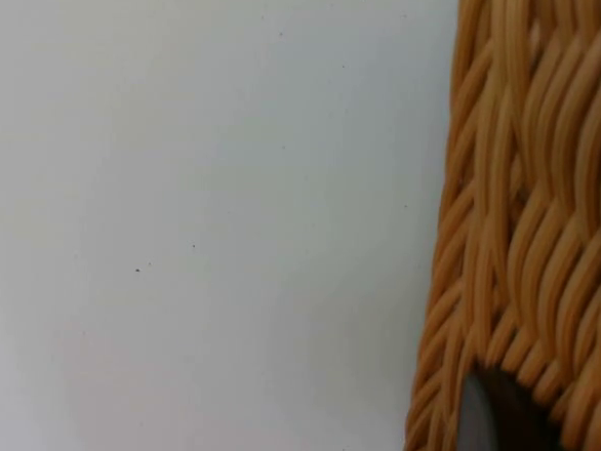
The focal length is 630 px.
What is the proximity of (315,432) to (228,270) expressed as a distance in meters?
0.092

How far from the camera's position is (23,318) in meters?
0.210

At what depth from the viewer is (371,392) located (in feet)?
0.945

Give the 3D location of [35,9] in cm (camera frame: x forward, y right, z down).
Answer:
(18.9, -7.8, -6.4)

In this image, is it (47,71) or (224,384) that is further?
(224,384)

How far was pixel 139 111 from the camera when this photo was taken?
8.25 inches

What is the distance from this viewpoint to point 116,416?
23.4 cm

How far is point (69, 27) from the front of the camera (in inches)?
7.63

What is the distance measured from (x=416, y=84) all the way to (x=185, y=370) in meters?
0.146

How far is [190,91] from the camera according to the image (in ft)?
0.707

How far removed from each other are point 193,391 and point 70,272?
0.069 meters

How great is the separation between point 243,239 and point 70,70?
0.276ft

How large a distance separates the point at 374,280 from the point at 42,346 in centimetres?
13.4

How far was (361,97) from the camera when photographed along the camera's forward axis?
0.246 meters

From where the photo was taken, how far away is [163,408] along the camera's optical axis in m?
0.242

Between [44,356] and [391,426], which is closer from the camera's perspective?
[44,356]

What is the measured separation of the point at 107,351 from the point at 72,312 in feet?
0.065

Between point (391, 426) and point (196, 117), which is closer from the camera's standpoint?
point (196, 117)

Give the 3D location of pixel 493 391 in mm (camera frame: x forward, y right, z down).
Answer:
(103, 31, 27)

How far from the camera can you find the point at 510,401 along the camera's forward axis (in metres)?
0.099

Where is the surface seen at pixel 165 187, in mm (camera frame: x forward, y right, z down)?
(220, -47, -13)
